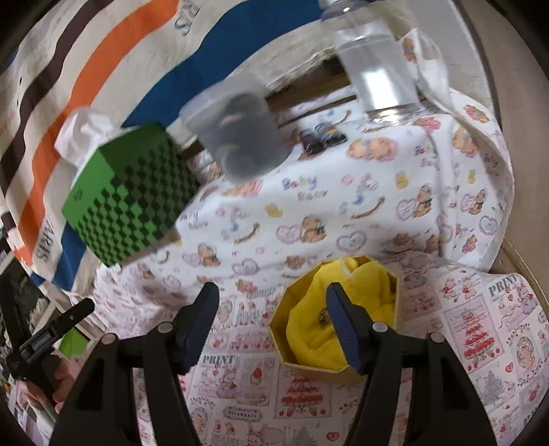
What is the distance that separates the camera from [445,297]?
6.03 inches

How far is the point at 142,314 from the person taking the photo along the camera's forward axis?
1.245 ft

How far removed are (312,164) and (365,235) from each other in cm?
10.1

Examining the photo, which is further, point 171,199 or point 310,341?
point 171,199

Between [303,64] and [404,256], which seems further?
[404,256]

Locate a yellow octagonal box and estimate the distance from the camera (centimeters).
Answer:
(398, 302), 13.6 centimeters

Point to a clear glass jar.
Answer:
(377, 62)

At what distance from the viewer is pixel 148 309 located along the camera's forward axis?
37.5 cm

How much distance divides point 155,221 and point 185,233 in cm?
4.0

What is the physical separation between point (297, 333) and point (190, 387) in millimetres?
166

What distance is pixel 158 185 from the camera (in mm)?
230

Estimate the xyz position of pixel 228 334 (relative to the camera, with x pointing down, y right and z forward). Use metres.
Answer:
(0.135, -0.059, 0.247)

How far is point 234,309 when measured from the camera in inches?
10.96

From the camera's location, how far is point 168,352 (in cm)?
6.3

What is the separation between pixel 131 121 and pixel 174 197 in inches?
6.17

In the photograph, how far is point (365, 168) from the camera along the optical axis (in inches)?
6.61

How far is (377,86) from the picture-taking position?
16.6 centimetres

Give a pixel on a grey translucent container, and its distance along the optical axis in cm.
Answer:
(240, 130), 18.5 cm

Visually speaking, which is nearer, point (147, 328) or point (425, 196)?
point (425, 196)

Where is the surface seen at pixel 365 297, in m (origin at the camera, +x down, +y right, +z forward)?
(0.057, 0.080, 0.164)
